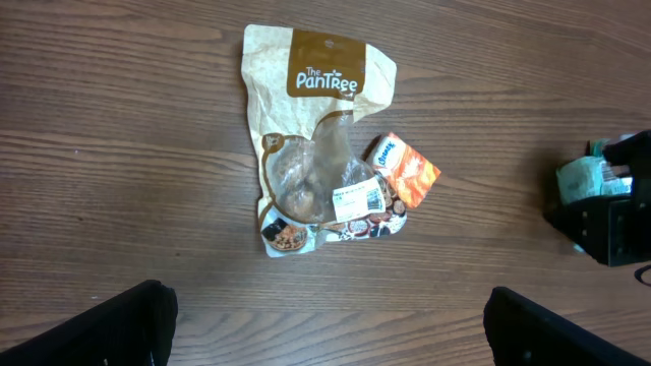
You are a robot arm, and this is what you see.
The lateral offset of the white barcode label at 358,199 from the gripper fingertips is 3 cm right.
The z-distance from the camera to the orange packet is 35 cm.
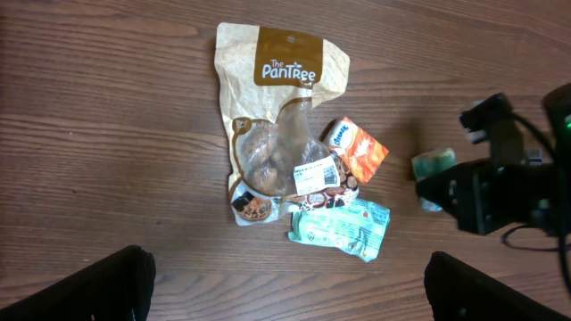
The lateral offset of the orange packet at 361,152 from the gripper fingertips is 9 cm right.
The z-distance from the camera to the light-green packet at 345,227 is 35 cm.
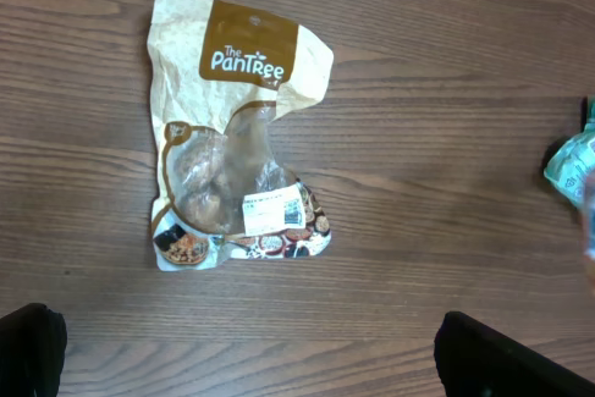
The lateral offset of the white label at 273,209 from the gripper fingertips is 2 cm right.
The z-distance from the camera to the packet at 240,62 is 29 cm.
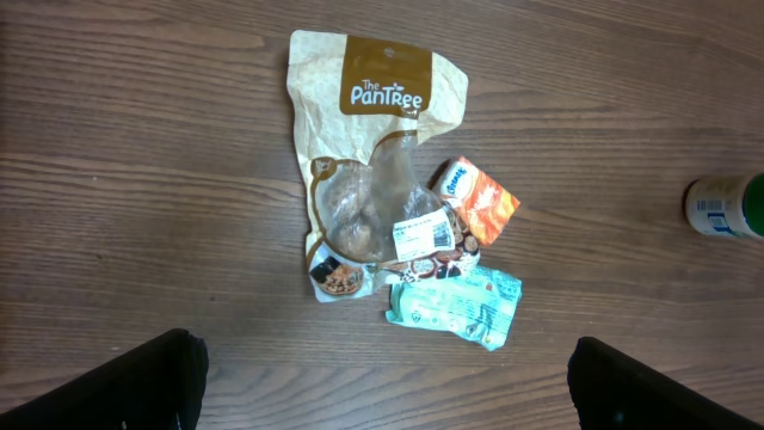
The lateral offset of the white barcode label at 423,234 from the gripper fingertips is 3 cm right.
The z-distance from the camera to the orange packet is 35 cm.
